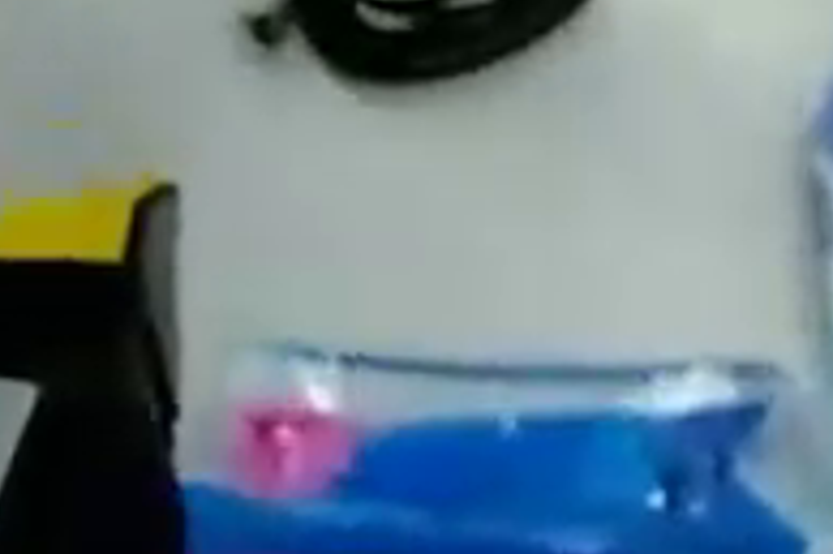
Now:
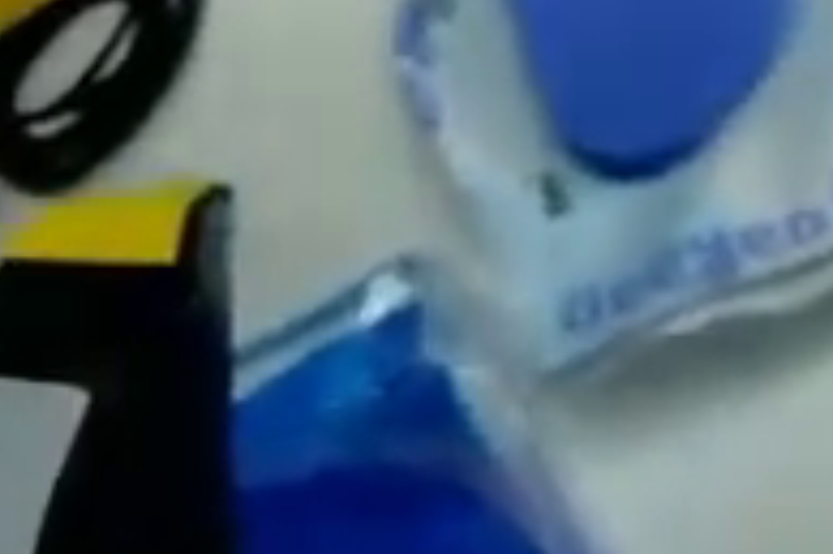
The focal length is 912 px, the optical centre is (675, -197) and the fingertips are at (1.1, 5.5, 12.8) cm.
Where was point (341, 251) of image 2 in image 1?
[678, 319]
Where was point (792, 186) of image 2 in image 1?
out of view
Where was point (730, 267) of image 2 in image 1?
out of view
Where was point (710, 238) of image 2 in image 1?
out of view
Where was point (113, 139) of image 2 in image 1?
[456, 67]
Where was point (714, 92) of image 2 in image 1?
out of view
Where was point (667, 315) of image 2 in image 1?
out of view
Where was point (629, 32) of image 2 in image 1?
out of view
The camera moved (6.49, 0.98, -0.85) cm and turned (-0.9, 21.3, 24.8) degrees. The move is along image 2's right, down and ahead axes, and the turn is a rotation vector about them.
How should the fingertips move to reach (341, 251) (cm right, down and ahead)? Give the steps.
Same point in image 1: (678, 319)
Lens distortion: too large to triangulate
Depth by eye ≈ 20.0 cm
Right of the camera ≈ -8.5 cm
Down from the camera ≈ 11.4 cm
From the fingertips = (right, down, depth) - fingertips = (-8.5, 11.4, 20.0) - (1.1, 5.5, 12.8) = (-9.6, 5.9, 7.2) cm
Between the fingers? no
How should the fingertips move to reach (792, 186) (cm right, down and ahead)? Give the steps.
Same point in image 1: out of view, so can't triangulate
Depth by eye ≈ 17.5 cm
Right of the camera ≈ 2.4 cm
Down from the camera ≈ 7.9 cm
From the fingertips = (right, down, depth) - fingertips = (2.4, 7.9, 17.5) - (1.1, 5.5, 12.8) = (1.3, 2.4, 4.7) cm
Between the fingers? no
